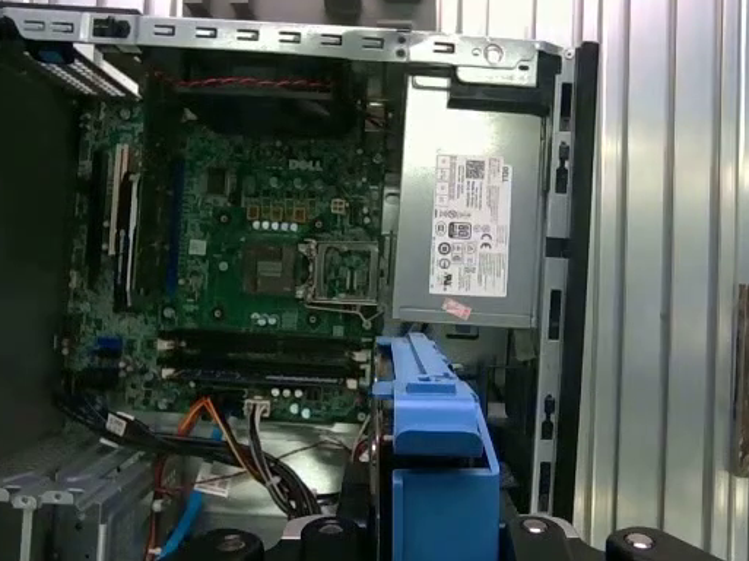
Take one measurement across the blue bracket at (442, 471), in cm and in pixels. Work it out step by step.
True size ≈ 2.2 cm
Opposite edges: (392, 476), (498, 466)
Apparent size = √((498 - 392)² + (476 - 466)²) = 106 px
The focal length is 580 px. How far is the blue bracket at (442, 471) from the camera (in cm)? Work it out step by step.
Distance from the camera = focal length × true size / apparent size = 580 × 2.2 / 106 = 12.0 cm
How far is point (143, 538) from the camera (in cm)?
38.6
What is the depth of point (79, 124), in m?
0.455
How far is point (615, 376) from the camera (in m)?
0.481
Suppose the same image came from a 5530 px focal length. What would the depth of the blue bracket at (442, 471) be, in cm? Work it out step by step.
Distance from the camera = focal length × true size / apparent size = 5530 × 2.2 / 106 = 114.8 cm
